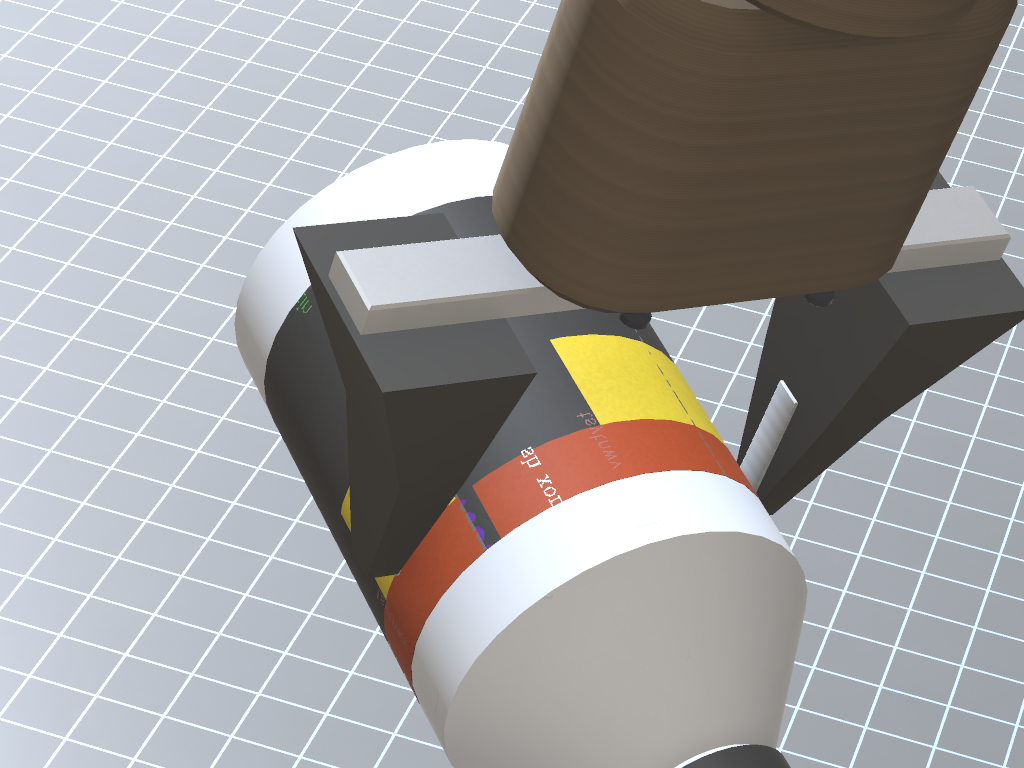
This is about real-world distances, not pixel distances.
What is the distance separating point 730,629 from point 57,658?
1.418 feet

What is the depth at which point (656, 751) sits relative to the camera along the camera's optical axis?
51.5 centimetres

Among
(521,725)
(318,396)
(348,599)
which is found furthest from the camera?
(348,599)

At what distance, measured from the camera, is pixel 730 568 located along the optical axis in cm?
52.2

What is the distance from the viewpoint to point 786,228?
19.10 inches

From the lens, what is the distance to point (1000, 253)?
53.6 centimetres

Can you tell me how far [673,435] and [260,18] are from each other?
2.448ft

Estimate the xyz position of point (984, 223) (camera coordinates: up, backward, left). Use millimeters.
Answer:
(27, -533, -78)

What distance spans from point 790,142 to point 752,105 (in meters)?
0.013

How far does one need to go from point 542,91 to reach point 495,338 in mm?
39

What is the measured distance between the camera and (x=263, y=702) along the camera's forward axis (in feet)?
2.990

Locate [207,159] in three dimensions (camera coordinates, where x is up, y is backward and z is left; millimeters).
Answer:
(81, -1161, 110)

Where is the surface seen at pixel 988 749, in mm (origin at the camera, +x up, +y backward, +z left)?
(-105, -929, -138)

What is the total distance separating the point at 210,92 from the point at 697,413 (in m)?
0.678

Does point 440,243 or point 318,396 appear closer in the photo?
point 440,243

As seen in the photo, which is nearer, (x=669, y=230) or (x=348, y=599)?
(x=669, y=230)

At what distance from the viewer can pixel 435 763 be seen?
0.898 m

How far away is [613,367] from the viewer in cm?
54.3

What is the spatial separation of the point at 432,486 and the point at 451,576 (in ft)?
0.080

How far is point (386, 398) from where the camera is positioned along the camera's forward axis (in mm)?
475

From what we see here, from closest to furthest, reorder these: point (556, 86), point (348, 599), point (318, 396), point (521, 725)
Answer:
point (556, 86), point (521, 725), point (318, 396), point (348, 599)

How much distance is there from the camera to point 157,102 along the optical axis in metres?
1.192
